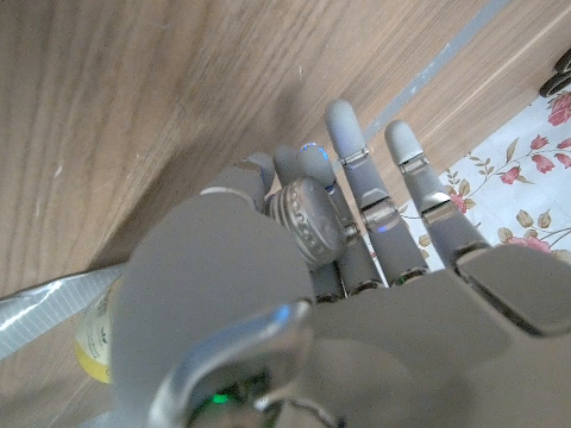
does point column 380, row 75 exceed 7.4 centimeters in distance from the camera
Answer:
yes
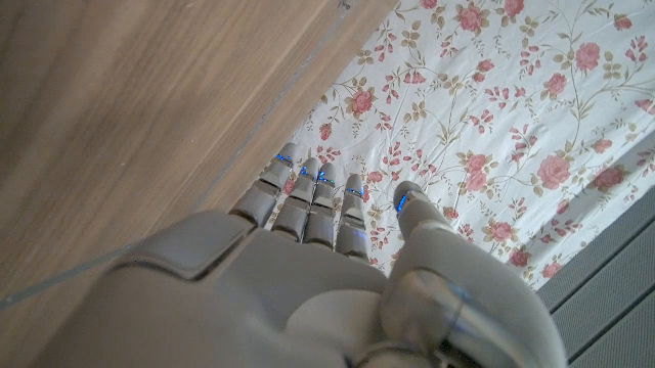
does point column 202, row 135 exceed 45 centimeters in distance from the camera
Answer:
no
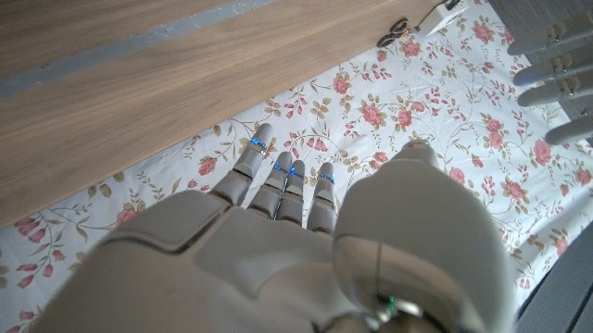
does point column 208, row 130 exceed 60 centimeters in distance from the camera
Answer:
no
